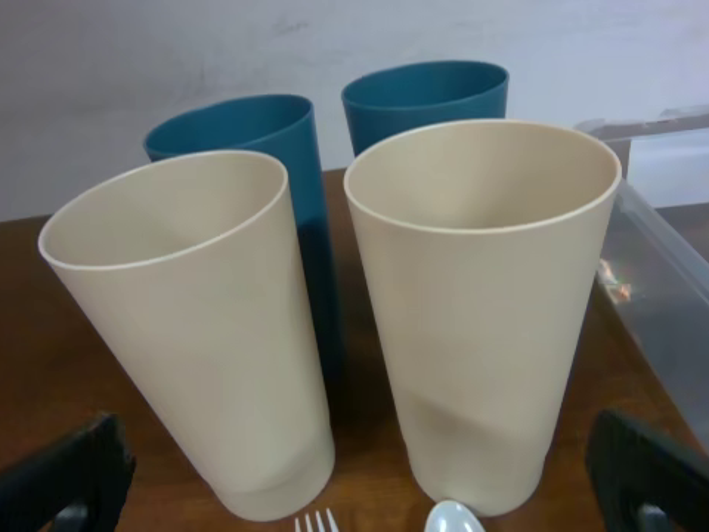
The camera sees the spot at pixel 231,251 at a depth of 0.149 metres.
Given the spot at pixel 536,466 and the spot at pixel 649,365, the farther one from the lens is the spot at pixel 649,365.
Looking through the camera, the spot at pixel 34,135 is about 0.559 metres away.
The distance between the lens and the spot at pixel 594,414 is 0.262 metres.
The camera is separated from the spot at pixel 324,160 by 0.570 metres.
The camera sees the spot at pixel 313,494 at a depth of 0.247 metres.
